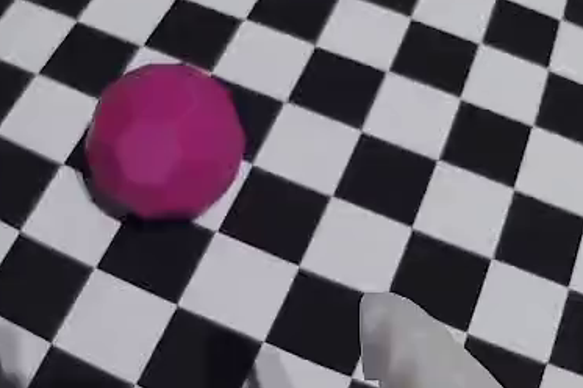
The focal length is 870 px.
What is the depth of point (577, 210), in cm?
20.1
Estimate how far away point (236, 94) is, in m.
0.213
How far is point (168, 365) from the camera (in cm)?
17.5
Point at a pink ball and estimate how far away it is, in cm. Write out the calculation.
Location: (166, 138)
Opposite edges: (88, 141), (243, 141)
Size in pixels = 243 - 88 = 155 px
True size ≈ 3.3 cm
Distance from the camera = focal length · true size / size in pixels = 870 · 3.3 / 155 = 18.5 cm
